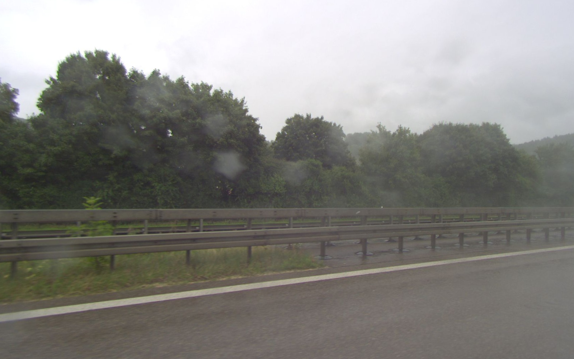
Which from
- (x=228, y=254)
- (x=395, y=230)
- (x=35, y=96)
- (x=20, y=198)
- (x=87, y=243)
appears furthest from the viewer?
(x=35, y=96)

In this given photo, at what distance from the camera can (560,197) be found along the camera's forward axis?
6185 cm

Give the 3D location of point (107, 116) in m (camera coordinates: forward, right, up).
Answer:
(26.06, -13.06, 4.42)

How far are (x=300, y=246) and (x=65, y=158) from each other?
28.4 meters

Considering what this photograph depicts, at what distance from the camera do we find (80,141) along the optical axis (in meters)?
26.0

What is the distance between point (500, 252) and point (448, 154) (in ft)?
135

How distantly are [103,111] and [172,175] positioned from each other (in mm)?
6596

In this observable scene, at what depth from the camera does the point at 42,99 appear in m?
26.4

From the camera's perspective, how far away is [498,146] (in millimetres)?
50437

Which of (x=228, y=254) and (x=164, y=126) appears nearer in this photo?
(x=228, y=254)

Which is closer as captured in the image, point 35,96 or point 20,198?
point 20,198

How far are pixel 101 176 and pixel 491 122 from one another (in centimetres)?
5122

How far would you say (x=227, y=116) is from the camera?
3022 centimetres

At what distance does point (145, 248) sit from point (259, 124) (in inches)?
1026

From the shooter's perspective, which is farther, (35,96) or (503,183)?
(503,183)

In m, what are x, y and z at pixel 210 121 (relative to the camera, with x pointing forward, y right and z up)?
(29.72, -6.40, 4.59)

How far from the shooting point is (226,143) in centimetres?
2957

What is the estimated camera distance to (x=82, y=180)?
85.8 ft

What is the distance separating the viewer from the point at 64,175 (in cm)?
2594

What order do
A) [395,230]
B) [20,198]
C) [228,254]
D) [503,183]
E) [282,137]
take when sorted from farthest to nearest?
[503,183] → [282,137] → [20,198] → [395,230] → [228,254]

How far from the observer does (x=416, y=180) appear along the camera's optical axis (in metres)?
43.6

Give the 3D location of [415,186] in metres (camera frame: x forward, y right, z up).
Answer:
(43.07, 15.75, -0.82)

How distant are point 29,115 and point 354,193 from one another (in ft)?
95.5
